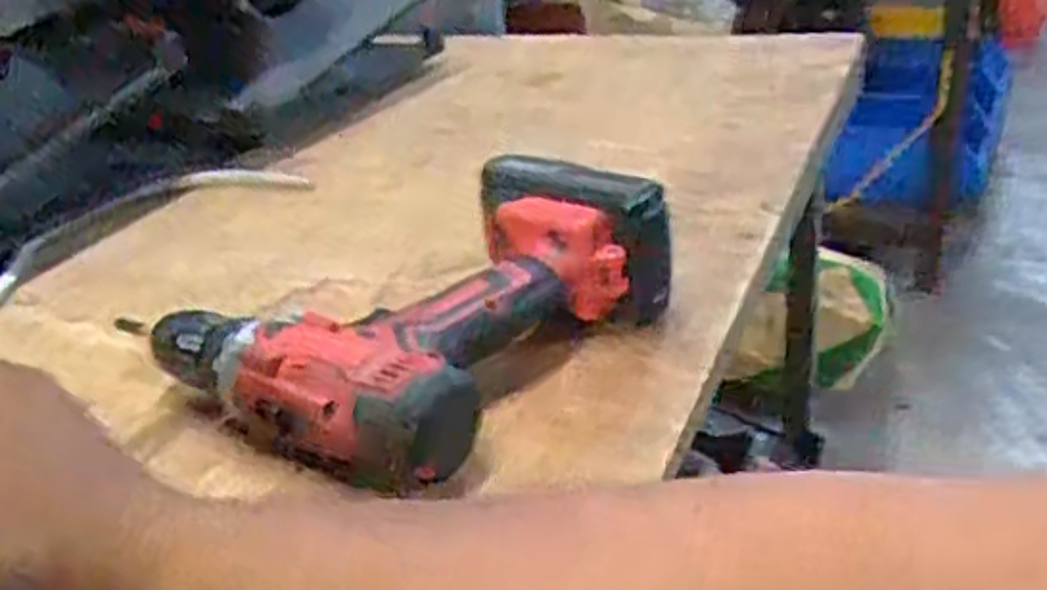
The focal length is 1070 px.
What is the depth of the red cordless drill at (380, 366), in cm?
51.1
